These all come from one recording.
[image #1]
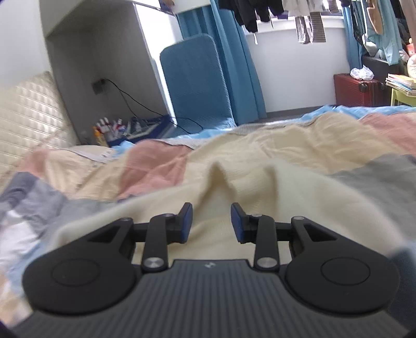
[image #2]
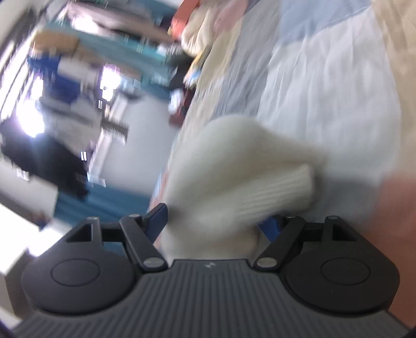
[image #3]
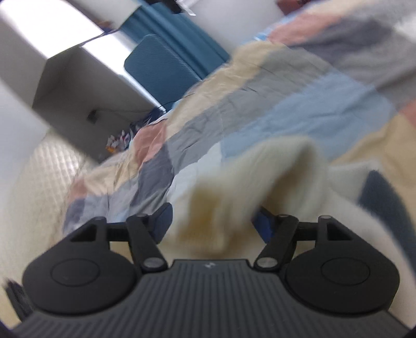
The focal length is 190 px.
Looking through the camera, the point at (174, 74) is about 1203 millimeters away.
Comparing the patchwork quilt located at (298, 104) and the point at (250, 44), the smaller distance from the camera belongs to the patchwork quilt located at (298, 104).
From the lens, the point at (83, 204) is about 690 millimeters away.
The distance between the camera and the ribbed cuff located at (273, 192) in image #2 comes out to 95 millimeters.
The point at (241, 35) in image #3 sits 1729 millimeters from the camera.
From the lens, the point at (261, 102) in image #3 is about 341 millimeters away.
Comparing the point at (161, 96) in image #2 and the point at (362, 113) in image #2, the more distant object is the point at (161, 96) in image #2.
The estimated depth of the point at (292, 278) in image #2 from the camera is 47 millimeters.
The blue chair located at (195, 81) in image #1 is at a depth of 1048 millimeters.
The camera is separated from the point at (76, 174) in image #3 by 978 millimeters.
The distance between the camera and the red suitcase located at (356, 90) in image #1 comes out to 1181 millimeters.
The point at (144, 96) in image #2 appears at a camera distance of 1930 millimeters.
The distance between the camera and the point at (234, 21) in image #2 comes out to 423 millimeters.
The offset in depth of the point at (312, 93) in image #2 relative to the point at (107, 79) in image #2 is -918 millimeters.
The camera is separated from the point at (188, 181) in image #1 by 348 millimeters.
